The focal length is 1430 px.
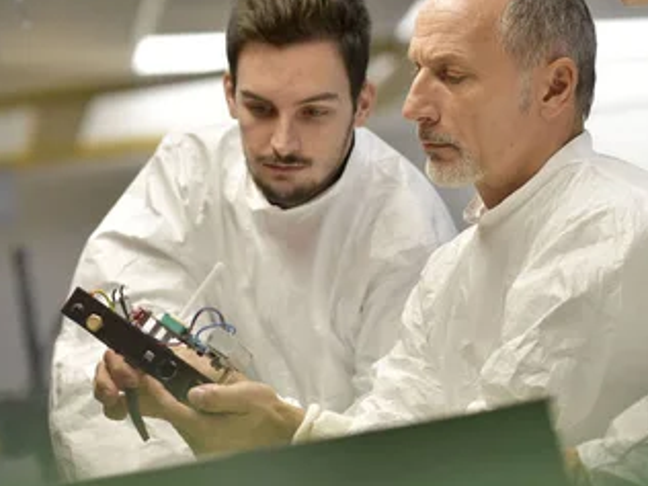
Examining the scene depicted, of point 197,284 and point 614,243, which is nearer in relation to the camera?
point 614,243

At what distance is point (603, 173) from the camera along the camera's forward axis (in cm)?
165

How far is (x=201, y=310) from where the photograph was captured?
6.66 feet

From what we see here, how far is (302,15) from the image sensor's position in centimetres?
220

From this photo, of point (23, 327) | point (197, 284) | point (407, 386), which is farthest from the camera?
point (23, 327)

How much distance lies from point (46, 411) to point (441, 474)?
6.31ft

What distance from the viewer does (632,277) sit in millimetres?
1504

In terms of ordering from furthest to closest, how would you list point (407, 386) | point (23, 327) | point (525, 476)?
point (23, 327) → point (407, 386) → point (525, 476)

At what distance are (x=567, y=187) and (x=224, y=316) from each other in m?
0.70

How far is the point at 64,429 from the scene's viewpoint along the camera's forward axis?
201 cm

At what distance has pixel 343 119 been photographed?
7.27 feet

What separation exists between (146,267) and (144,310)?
1.45ft

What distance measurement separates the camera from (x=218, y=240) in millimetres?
2247

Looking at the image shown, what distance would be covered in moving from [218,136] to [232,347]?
38cm

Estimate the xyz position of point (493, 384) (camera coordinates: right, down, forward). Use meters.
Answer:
(0.18, 0.15, 1.50)

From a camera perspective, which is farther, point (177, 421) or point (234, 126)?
point (234, 126)

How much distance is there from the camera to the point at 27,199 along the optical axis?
24.6 ft

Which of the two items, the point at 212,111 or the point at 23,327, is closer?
the point at 23,327

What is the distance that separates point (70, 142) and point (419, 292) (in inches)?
241

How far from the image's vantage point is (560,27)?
71.3 inches

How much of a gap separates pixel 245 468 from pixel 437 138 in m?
1.53

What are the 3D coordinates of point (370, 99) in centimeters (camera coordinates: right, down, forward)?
(7, -23, 230)

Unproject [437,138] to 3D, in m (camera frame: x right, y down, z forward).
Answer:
(0.14, -0.13, 1.81)
